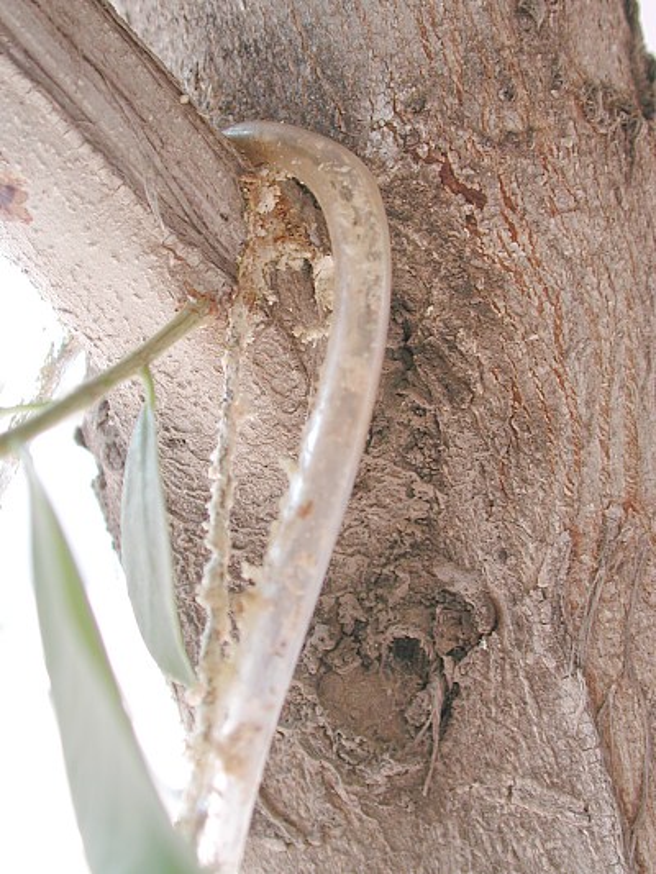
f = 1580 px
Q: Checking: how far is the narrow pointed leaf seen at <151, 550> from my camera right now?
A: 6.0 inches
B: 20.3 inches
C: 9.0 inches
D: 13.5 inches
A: D
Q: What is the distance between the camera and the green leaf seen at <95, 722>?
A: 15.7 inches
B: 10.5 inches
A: B
